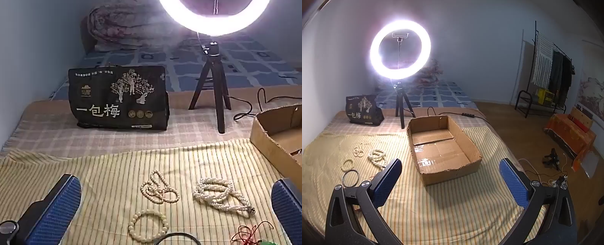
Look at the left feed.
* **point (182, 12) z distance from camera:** 17.3 inches.
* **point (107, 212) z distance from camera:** 14.2 inches.
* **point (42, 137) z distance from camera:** 21.6 inches.
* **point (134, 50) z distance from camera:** 46.8 inches.
